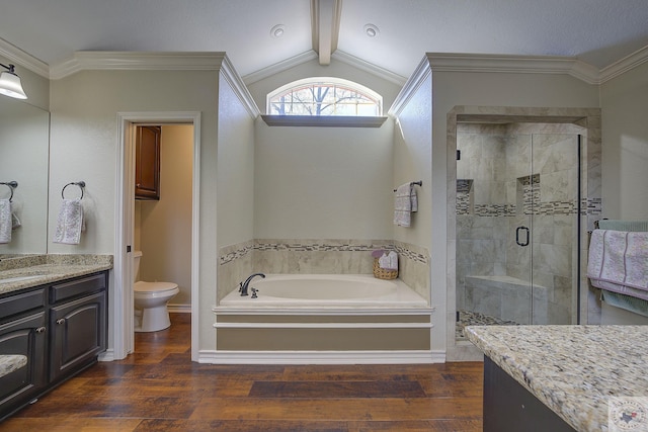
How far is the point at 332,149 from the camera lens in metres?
3.66

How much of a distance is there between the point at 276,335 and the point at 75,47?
2.75 metres

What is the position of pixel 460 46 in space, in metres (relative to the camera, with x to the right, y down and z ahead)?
(1.21, -1.52, 2.82)

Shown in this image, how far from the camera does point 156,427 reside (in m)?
1.74

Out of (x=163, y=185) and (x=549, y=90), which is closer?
(x=549, y=90)

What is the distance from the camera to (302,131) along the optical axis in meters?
3.65

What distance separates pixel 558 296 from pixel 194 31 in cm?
401

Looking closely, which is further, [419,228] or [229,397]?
[419,228]

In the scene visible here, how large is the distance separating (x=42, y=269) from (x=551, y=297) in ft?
14.1

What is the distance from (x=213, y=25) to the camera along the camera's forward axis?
2656mm

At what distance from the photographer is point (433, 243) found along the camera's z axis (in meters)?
2.55

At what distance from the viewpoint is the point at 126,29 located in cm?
245

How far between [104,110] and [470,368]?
139 inches

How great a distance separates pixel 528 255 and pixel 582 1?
7.44 ft

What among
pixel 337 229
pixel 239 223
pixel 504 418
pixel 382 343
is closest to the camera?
pixel 504 418

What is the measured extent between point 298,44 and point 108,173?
2245mm

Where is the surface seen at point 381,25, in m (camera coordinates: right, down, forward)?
(0.53, -1.75, 2.92)

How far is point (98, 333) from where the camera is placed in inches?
96.0

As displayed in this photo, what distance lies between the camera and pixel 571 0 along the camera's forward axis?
2.14 meters

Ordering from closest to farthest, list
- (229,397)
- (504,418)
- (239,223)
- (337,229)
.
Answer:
(504,418), (229,397), (239,223), (337,229)

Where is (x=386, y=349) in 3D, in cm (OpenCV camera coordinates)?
(49, 105, 250)

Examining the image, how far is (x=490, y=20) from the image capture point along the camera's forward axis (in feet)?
8.07
